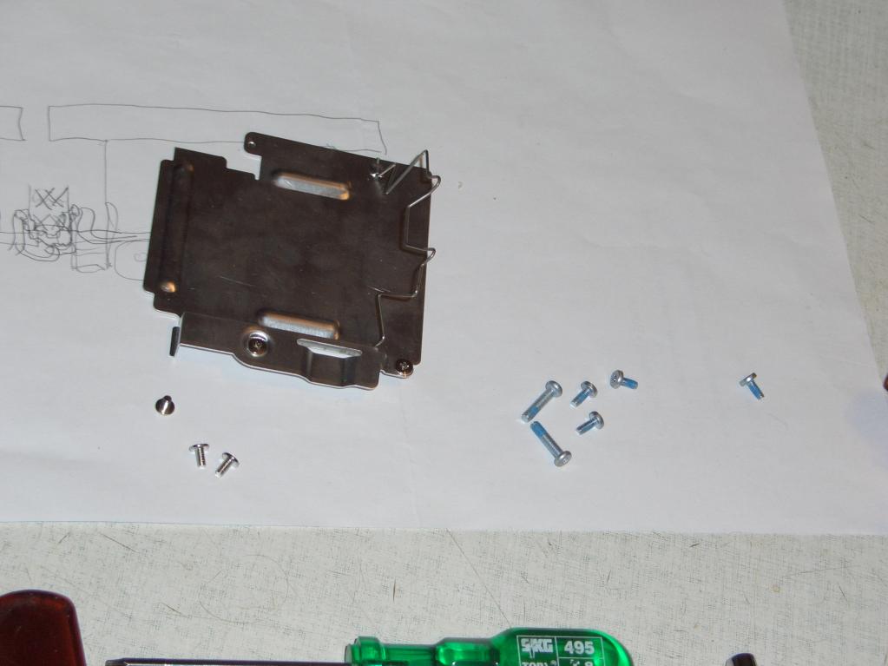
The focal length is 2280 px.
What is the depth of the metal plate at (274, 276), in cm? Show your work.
Edges: (148, 243), (426, 280)
Real span ≈ 7.5 cm
Span in the image = √((426 − 148)² + (280 − 243)²) = 280 px
Depth = focal length × real span ÷ span in the image = 2280 × 7.5 ÷ 280 = 61.1 cm
